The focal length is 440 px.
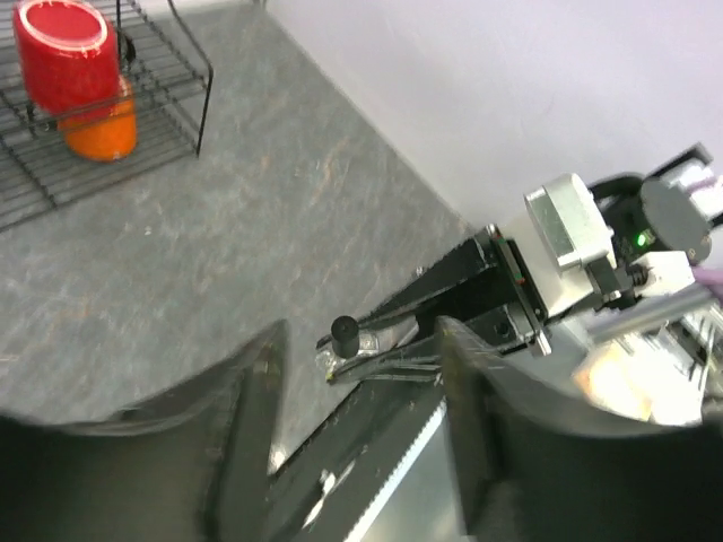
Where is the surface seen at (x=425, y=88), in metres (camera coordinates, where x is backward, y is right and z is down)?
(-0.834, 0.108, -0.349)

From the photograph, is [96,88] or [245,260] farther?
[245,260]

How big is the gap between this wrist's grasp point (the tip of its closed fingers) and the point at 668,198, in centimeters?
21.7

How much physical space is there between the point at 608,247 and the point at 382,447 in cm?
49.9

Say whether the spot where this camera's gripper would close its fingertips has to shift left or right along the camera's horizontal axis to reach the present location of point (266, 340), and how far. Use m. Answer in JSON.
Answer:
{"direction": "left", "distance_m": 0.027}

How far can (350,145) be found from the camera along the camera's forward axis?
33.49 inches

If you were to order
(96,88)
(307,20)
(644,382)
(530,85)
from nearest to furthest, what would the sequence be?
(96,88), (530,85), (644,382), (307,20)

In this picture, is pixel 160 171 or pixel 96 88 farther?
pixel 160 171

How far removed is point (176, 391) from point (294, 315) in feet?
1.842

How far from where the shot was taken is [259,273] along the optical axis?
0.650 m

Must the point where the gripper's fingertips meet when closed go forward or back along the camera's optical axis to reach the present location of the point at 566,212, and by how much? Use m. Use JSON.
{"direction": "forward", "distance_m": 0.052}

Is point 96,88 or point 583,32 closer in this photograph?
point 96,88

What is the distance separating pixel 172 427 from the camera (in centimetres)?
6.5

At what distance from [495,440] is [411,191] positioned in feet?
2.655

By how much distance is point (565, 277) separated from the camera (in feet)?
0.756

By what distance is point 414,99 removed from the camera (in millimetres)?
862

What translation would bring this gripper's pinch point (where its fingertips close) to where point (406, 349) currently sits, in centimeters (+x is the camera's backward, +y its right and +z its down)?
(-11.3, 2.4, 2.7)

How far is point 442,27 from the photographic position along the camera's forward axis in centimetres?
75.6

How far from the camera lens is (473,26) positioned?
0.724m

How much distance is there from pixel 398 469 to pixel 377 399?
0.323ft

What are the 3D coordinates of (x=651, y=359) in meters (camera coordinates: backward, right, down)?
(-0.803, 0.519, 0.159)

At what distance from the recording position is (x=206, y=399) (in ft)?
0.274

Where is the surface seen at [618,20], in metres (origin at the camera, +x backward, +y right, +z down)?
(-0.604, 0.346, -0.348)

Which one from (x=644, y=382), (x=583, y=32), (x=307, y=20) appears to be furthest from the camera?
(x=307, y=20)

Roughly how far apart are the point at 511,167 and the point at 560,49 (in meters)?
0.210

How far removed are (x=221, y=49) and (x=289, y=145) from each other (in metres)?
0.231

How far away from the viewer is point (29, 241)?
0.533 m
